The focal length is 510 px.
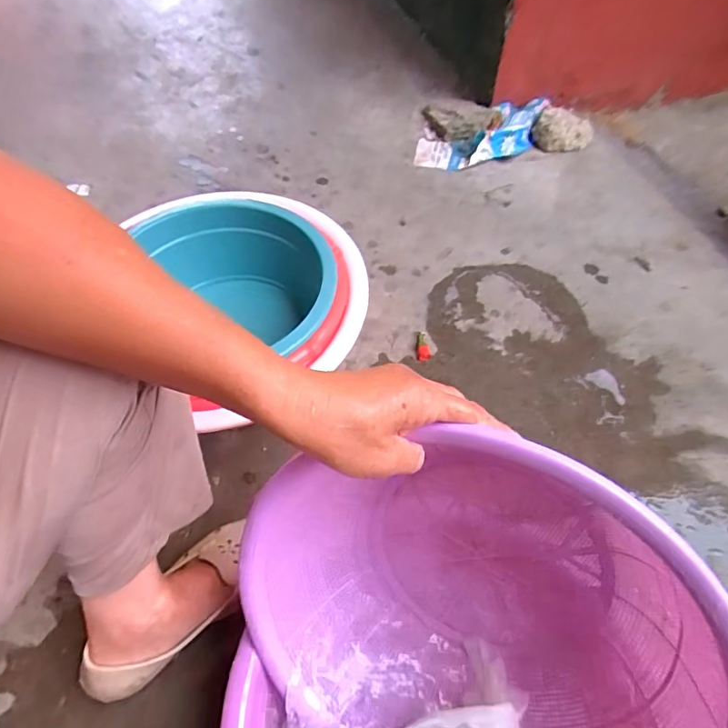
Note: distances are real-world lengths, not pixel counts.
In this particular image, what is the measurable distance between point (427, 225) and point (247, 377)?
0.712m

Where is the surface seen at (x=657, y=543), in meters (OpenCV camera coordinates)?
(0.152, 0.092, 0.263)

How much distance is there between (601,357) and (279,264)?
1.607 feet

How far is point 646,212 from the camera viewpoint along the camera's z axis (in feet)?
3.059

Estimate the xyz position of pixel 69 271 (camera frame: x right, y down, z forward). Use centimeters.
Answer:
(-13.3, -4.2, 23.0)

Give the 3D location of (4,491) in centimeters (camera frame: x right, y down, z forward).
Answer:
(-20.6, 7.3, 29.1)

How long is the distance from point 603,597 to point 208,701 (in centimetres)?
39.5

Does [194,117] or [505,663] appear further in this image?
[194,117]

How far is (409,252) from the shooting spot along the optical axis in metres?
0.859

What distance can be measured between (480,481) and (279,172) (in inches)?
31.06

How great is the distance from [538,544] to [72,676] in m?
0.480

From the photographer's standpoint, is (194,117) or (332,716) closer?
(332,716)

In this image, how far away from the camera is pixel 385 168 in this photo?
3.309 ft

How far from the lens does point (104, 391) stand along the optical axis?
30.1cm

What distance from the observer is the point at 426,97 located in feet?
3.691

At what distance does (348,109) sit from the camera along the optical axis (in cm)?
109.8

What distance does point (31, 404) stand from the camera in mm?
284

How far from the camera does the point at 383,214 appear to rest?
90.6 centimetres

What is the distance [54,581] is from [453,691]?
43.1 cm

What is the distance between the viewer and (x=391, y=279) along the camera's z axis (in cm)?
82.0

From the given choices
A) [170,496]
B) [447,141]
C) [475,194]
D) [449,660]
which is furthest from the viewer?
[447,141]

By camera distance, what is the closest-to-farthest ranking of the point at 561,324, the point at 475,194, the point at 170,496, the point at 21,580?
the point at 21,580
the point at 170,496
the point at 561,324
the point at 475,194
